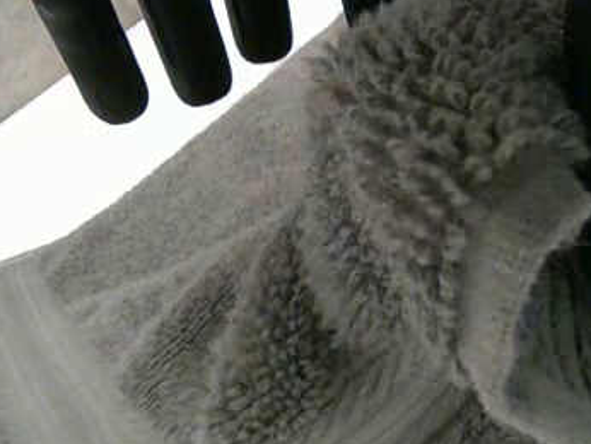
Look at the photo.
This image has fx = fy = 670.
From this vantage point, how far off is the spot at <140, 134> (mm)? About 465 mm
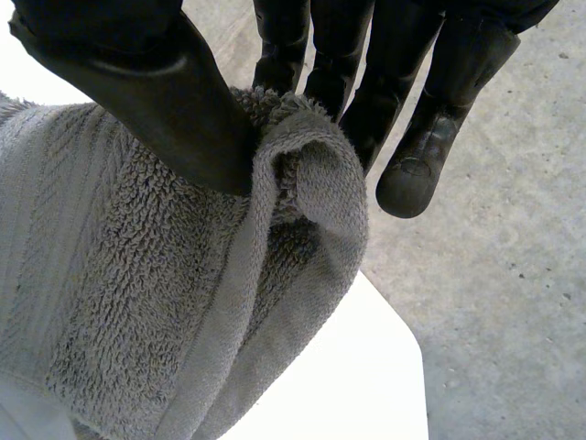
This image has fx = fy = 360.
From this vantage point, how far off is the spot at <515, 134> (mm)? About 545 mm
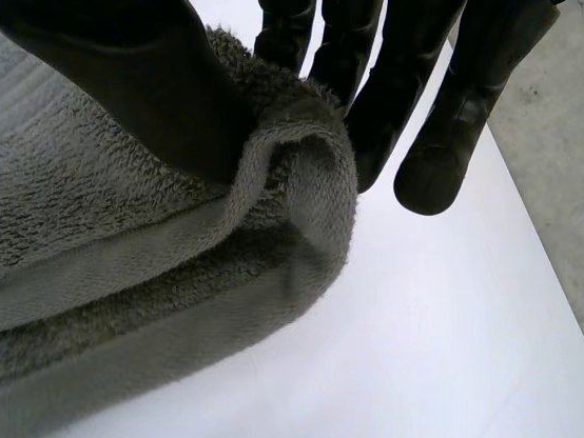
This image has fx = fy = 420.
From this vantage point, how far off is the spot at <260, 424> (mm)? About 250 mm
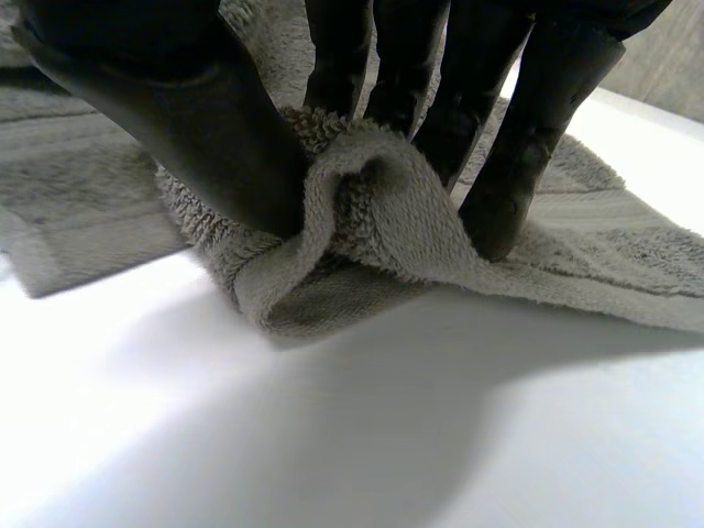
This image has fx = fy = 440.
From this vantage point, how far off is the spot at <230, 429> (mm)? About 113 mm
